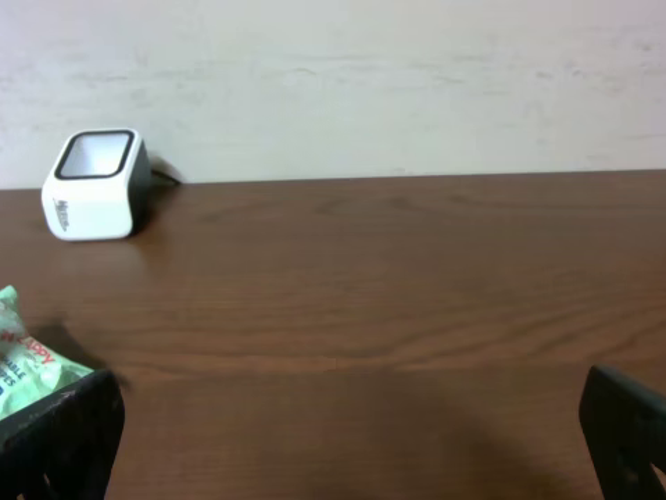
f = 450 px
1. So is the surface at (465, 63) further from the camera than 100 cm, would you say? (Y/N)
N
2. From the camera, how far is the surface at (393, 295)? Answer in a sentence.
It's 38.9 cm away.
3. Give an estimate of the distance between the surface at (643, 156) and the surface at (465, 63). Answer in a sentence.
I get 28.7 cm.
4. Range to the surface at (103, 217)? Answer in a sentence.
Its depth is about 46.8 cm.
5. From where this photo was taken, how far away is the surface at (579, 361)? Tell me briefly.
About 31.6 cm.
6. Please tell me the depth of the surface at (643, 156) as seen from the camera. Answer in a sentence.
It's 59.5 cm away.
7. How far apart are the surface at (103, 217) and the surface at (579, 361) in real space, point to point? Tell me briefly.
Looks like 45.4 cm.
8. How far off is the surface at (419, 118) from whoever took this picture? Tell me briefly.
56.7 cm.
